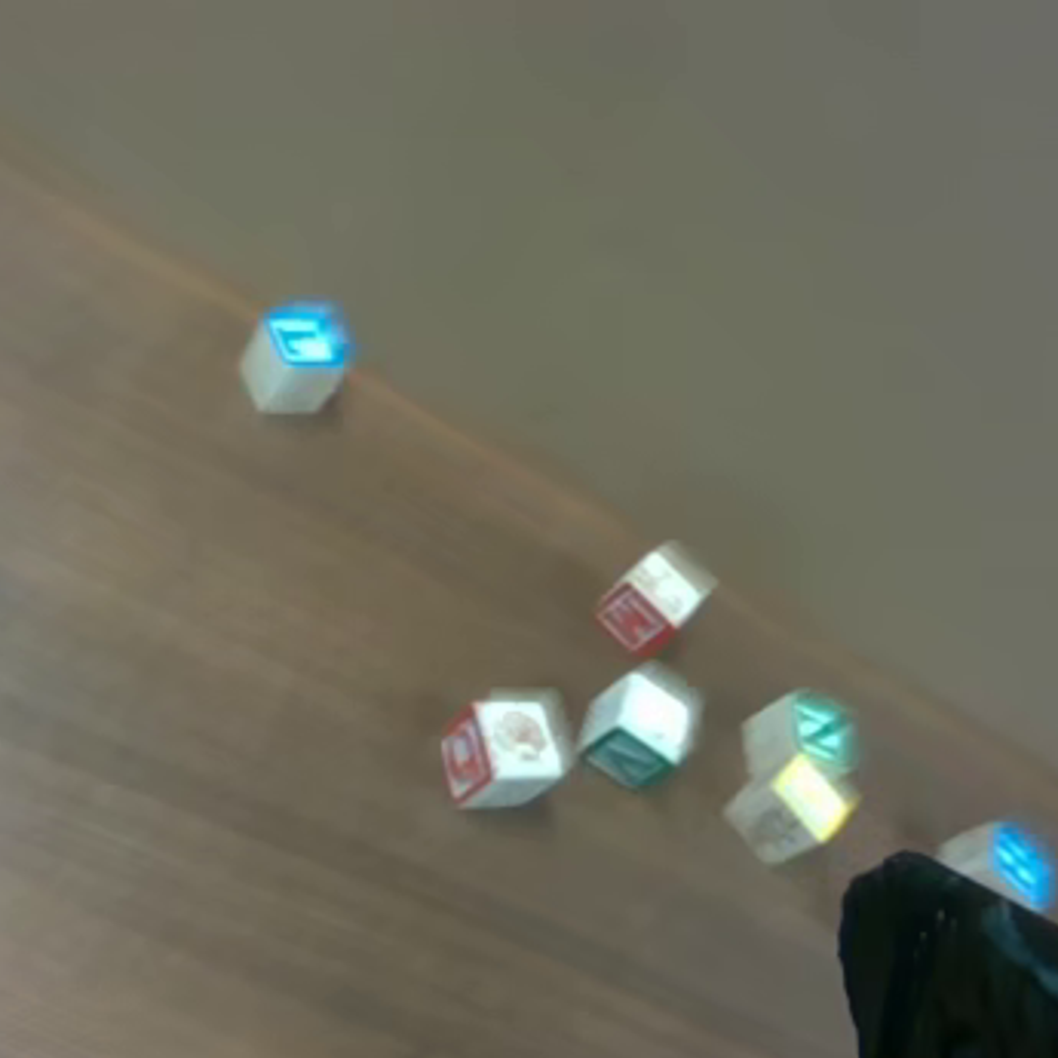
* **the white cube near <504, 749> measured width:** 1.8 in.
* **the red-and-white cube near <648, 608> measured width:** 1.3 in.
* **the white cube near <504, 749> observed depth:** 13.7 in.
